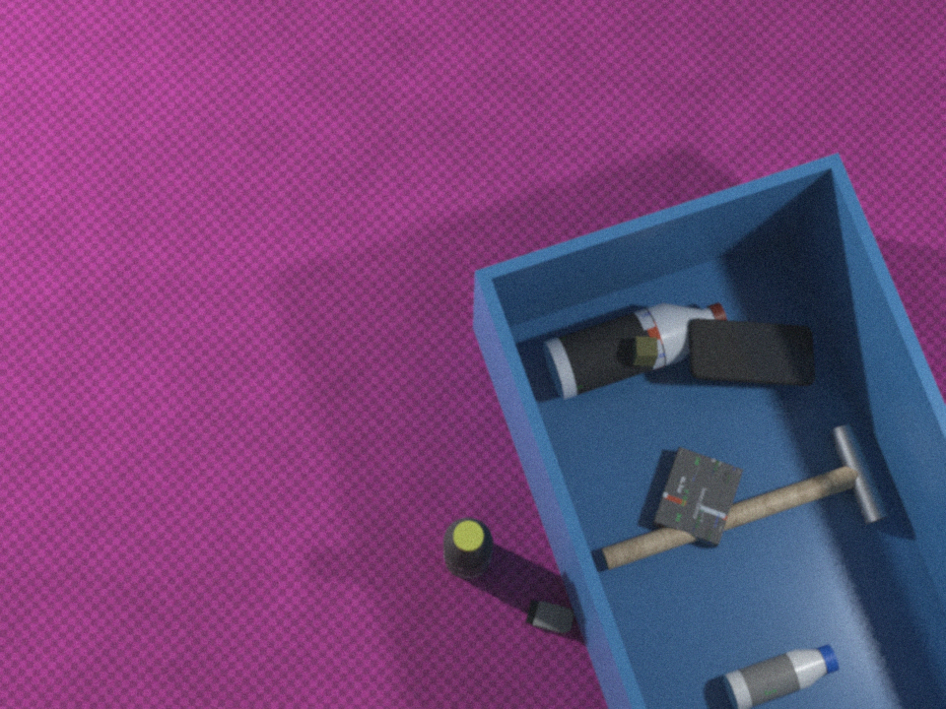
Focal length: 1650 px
The z-distance from the camera to point <809, 704> is 1.8 metres.
From the lens, the cube located at <644, 351> is about 1.8 metres away.
The real-world distance between the bottle located at <467, 547> and the cube located at <644, 351> is approximately 0.3 metres.
Judging by eye, the bottle located at <467, 547> is 1.7 metres from the camera.
In camera coordinates, the box located at <698, 496> has a depth of 1.8 metres.
Measured in 3D, the distance from point <647, 435> to point <809, 704> is 0.3 metres.
From the lens, point <332, 643> is about 1.8 metres away.
